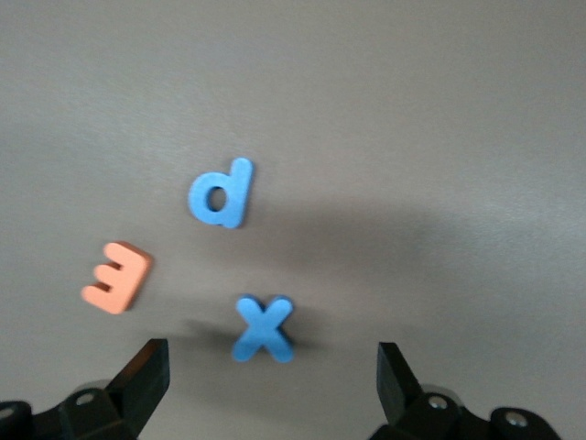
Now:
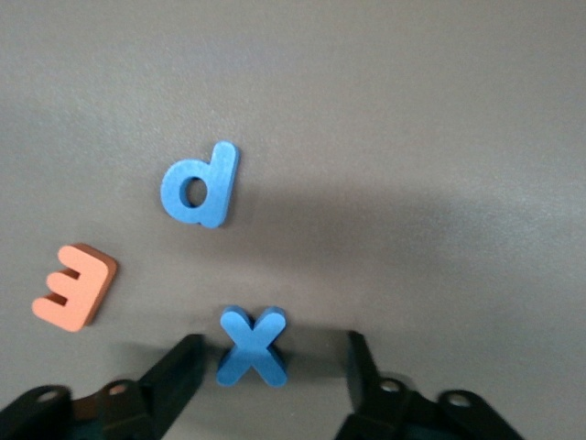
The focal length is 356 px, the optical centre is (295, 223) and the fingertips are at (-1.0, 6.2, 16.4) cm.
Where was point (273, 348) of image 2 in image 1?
[280, 329]
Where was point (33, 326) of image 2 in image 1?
[82, 310]
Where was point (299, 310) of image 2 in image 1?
[304, 298]
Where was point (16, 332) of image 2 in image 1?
[68, 314]
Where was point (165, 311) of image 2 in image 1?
[190, 298]
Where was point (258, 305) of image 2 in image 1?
[268, 294]
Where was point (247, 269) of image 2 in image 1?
[259, 264]
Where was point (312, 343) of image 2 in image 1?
[314, 325]
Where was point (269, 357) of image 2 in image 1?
[277, 337]
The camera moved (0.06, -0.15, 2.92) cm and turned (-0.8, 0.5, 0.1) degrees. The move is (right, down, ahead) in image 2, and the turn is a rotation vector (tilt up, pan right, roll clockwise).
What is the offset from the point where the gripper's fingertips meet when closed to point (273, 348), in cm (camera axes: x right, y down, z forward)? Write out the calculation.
Match in image 1: (280, 329)
Lens distortion: small
With the camera's turn undone = (280, 329) rotated by (0.8, -0.5, -0.1) degrees = (277, 324)
Shift in y = 324 - 348 = -24 px
Pixels from centre = 324 - 223 = 101 px
Depth = (focal length · move down - pixels from centre · move ahead) / shift = (356 · (-0.15) - 101 · 2.92) / (-24) = (-53.4 - 294.92) / (-24) = -348.32 / (-24) = 14.5 cm
Right of the camera = (x - centre x) · depth / focal length = (273 - 295) · 14.5 / 356 = -0.9 cm
Down from the camera = (y - centre y) · depth / focal length = (348 - 223) · 14.5 / 356 = 5.1 cm
From the fingertips = (right, down, depth) - fingertips = (-0.9, 5.1, 14.5) - (-1.0, 6.2, 16.4) = (0.1, -1.1, -1.9) cm
Would closing now pinch that exact spot? maybe
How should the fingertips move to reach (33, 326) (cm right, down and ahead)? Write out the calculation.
Match in image 1: (82, 310)
Lens distortion: small
With the camera's turn undone = (82, 310) rotated by (0.8, -0.5, -0.1) degrees = (79, 306)
Shift in x = 79 - 33 = 46 px
Pixels from centre = 79 - 295 = -216 px
Depth = (focal length · move right - pixels from centre · move ahead) / shift = (356 · 0.06 - (-216) · 2.92) / 46 = (21.36 - (-630.72)) / 46 = 652.08 / 46 = 14.2 cm
Right of the camera = (x - centre x) · depth / focal length = (33 - 295) · 14.2 / 356 = -10.5 cm
Down from the camera = (y - centre y) · depth / focal length = (326 - 223) · 14.2 / 356 = 4.1 cm
From the fingertips = (right, down, depth) - fingertips = (-10.5, 4.1, 14.2) - (-1.0, 6.2, 16.4) = (-9.5, -2.1, -2.2) cm
Would closing now pinch that exact spot? no
